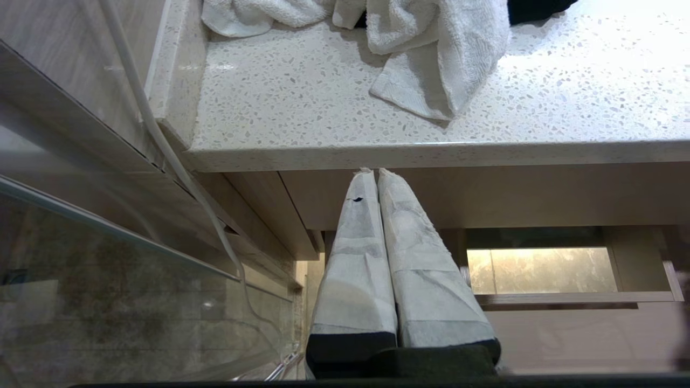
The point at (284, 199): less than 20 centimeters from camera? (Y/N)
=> N
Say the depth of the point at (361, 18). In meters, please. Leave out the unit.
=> 0.272
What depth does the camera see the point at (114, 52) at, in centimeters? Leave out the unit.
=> 18.3
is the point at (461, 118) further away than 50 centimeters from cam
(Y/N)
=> N
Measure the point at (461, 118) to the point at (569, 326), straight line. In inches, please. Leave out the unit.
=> 26.8
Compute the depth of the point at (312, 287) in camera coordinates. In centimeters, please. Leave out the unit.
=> 101.3
